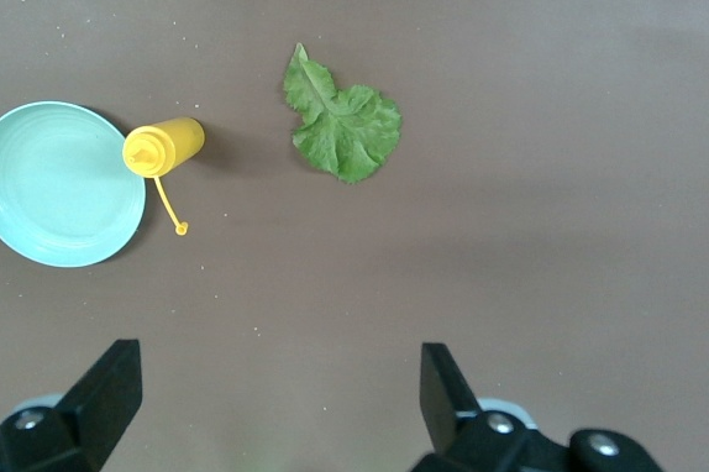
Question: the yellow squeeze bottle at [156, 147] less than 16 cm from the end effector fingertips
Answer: no

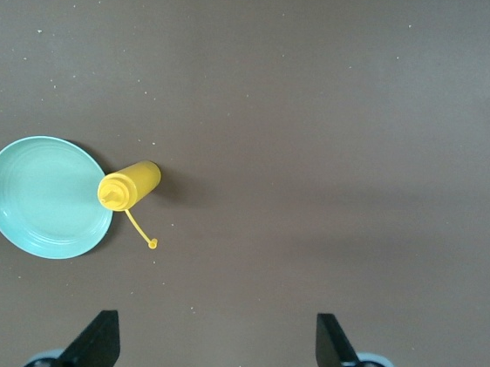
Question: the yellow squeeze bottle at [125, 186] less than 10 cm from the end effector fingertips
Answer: no

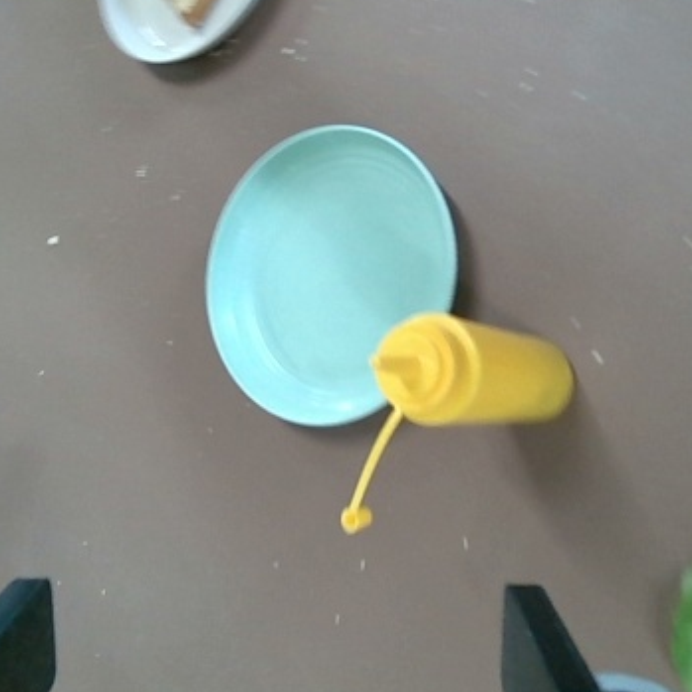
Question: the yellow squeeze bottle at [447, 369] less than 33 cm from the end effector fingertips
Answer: yes

